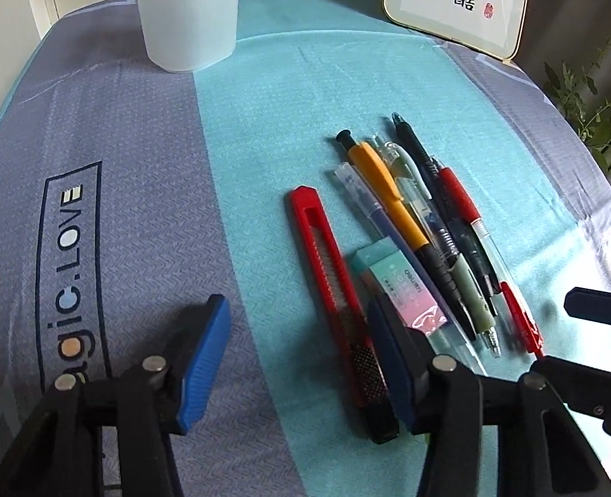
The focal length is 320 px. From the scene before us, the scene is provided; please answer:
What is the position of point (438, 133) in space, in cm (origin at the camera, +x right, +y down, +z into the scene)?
(9.4, -7.9, 19.9)

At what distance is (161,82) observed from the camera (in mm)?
182

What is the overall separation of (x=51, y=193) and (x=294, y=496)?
189mm

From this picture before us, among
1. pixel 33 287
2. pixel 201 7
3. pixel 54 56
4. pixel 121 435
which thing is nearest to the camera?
pixel 121 435

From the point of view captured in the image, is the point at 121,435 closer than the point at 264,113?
Yes

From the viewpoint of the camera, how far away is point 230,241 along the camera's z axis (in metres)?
0.141

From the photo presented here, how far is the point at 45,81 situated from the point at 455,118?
1.113 feet

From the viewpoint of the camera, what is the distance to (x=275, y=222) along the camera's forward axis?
148 mm

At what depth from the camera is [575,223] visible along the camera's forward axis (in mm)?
186

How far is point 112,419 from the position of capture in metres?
0.065

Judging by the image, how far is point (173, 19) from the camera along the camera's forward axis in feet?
0.508

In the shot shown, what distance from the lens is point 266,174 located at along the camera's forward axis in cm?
16.0

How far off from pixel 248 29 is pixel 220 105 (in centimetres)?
11.3

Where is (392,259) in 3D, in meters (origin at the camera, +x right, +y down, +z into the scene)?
(0.038, 0.005, 0.138)

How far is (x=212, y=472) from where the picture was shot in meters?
0.096

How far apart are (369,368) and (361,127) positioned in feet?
0.463

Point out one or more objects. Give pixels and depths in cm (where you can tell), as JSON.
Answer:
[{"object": "frosted cup", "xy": [187, 3], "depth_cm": 14.6}, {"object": "red box cutter", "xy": [327, 267], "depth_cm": 14.0}, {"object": "table", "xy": [104, 174], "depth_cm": 14.3}, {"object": "eraser", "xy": [397, 293]}]

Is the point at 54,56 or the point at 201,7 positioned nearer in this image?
the point at 201,7
